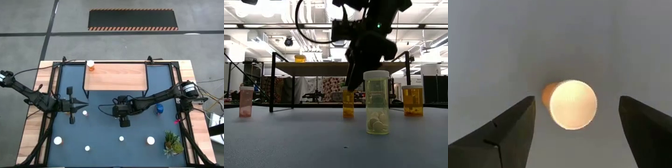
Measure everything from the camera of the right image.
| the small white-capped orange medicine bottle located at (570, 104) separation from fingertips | 11 mm |
